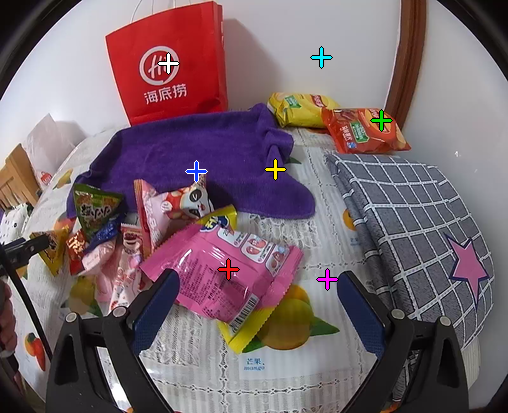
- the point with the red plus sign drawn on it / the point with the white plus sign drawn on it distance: 36.6 cm
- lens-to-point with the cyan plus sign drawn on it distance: 34.2 cm
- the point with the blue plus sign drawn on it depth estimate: 27.2 cm
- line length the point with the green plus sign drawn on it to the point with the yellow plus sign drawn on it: 28.1 cm
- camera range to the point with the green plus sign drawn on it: 30.4 cm
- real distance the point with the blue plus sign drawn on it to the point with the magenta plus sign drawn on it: 22.7 cm
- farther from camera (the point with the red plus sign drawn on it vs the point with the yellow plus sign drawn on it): the point with the yellow plus sign drawn on it
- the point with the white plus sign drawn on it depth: 24.8 cm
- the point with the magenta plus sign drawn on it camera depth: 17.9 cm
